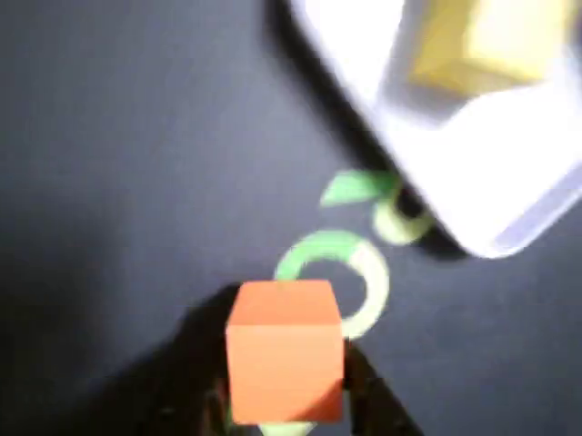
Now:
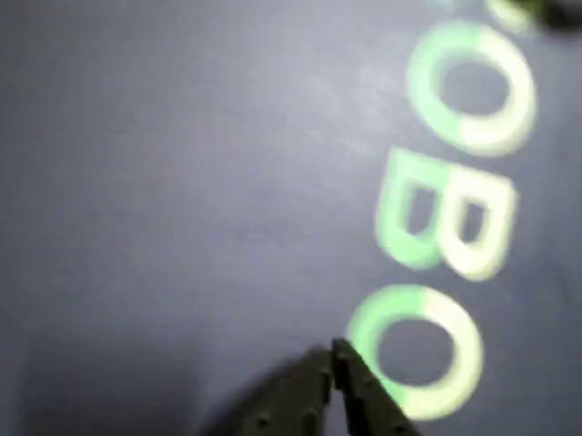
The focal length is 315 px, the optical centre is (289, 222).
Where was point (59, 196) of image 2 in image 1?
out of view
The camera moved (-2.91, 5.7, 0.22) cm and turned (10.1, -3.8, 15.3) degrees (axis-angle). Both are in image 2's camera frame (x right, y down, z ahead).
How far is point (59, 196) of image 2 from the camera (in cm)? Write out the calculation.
Same point in image 1: out of view, so can't triangulate
Estimated depth ≈ 9.1 cm
